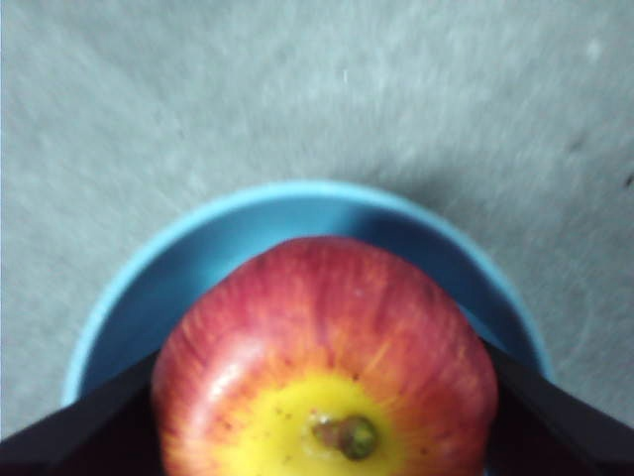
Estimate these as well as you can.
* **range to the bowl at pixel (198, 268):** 13.2cm.
